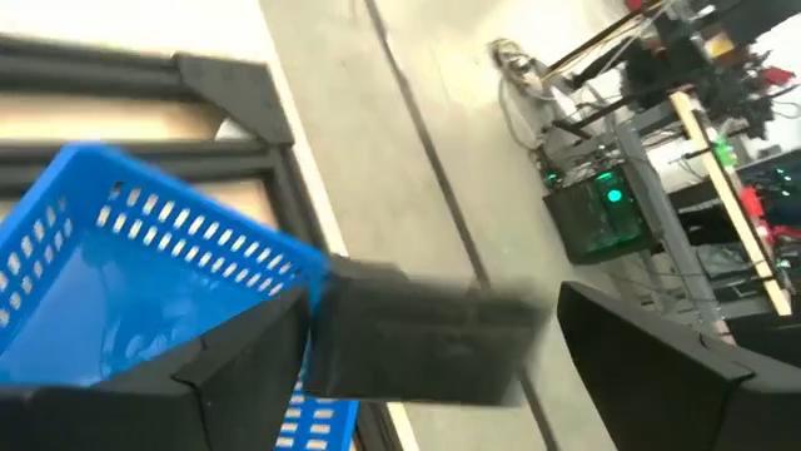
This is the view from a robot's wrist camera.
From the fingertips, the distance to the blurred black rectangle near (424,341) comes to 1.9 cm.
